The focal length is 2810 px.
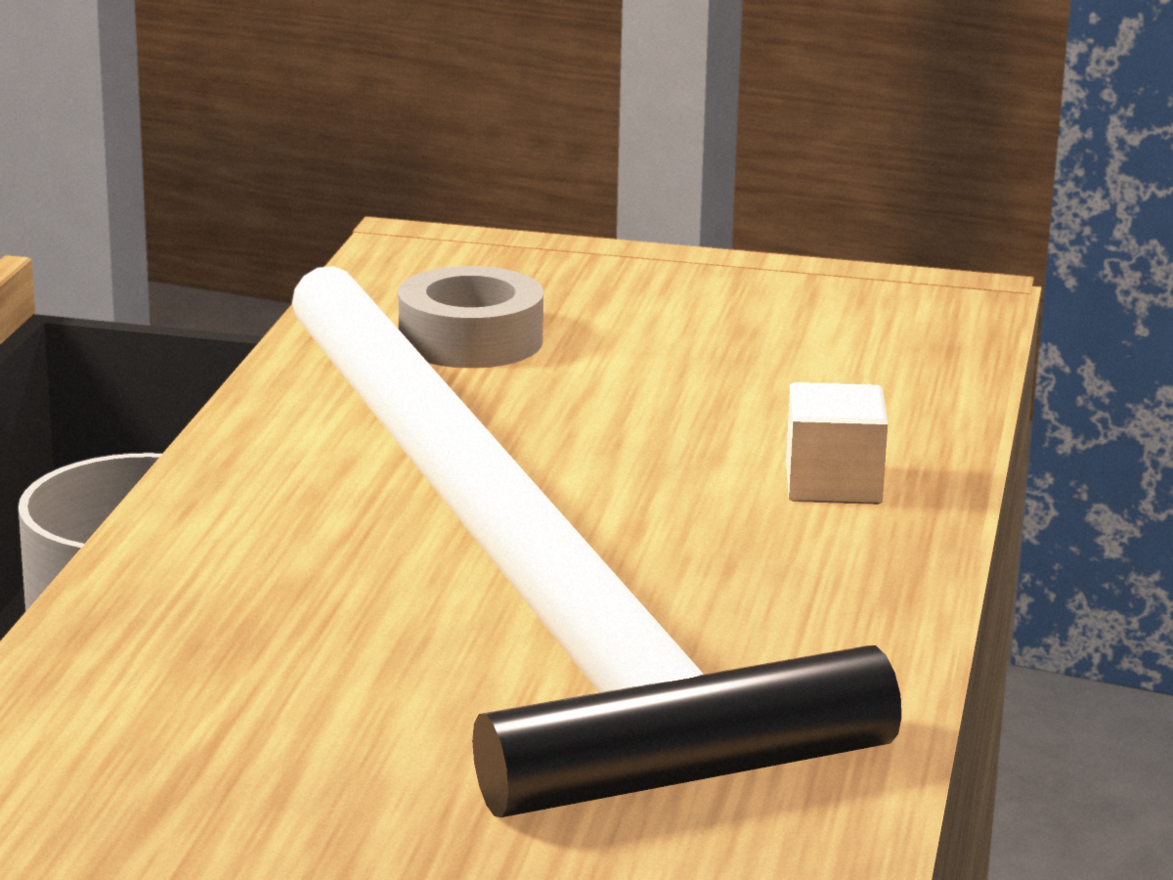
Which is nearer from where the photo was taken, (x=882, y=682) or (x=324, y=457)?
(x=882, y=682)

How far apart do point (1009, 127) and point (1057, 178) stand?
2.676ft

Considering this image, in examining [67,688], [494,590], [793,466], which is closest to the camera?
[67,688]

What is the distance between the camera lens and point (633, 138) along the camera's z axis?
294.8cm

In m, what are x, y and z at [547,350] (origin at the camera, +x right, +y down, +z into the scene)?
(-0.014, -0.032, 1.002)

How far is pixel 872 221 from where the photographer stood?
13.580ft

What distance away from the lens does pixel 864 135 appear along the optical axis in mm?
4093

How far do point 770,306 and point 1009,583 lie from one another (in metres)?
0.14

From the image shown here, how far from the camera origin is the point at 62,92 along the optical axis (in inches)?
110.67

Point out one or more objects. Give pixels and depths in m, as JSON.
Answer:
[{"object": "block", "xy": [836, 443], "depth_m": 0.879}, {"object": "hammer", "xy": [588, 613], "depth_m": 0.767}]

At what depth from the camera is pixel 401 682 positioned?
77.6 cm

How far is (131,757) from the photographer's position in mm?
737

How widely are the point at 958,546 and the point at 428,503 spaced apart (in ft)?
0.54

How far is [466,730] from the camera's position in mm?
753

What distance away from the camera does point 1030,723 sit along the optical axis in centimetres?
334.1

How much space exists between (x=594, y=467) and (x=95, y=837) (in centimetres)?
26.0

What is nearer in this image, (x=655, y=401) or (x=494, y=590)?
(x=494, y=590)

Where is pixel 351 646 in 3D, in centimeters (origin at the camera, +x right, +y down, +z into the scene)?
(-6.7, 5.9, 79.5)
